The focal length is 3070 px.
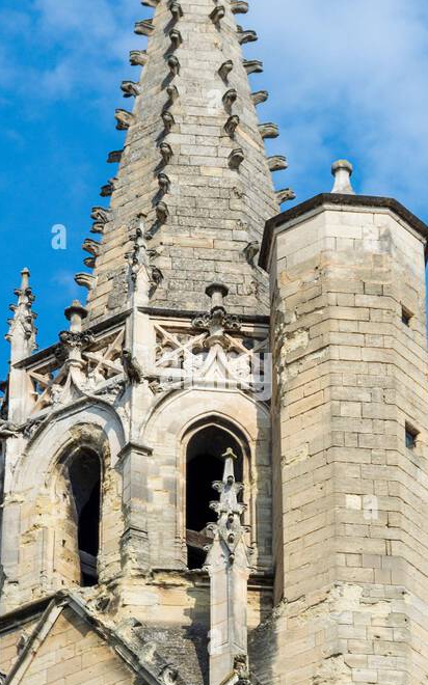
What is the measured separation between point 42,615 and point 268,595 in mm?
3204

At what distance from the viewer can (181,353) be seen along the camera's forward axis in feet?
145

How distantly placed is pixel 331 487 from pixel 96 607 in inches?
175

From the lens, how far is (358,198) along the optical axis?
4137cm

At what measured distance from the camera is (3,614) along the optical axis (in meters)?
42.5

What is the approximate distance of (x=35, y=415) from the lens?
4511 cm

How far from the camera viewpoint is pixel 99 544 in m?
42.9

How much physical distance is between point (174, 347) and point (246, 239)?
3.14 metres

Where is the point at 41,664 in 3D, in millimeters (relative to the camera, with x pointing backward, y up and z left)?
(-40842, -4300, 2307)

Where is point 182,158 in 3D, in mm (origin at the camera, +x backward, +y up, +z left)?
(-48591, 2912, 501)

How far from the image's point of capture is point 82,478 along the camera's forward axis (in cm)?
4450

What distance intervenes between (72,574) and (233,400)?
3358 mm

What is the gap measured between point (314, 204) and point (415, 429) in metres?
3.67

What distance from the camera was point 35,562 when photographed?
141 ft

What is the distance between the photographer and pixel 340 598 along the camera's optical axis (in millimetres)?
37400

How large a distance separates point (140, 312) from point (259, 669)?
27.5ft

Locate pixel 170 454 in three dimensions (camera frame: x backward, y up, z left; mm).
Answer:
(-43099, -1569, 606)

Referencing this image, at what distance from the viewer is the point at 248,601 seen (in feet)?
132
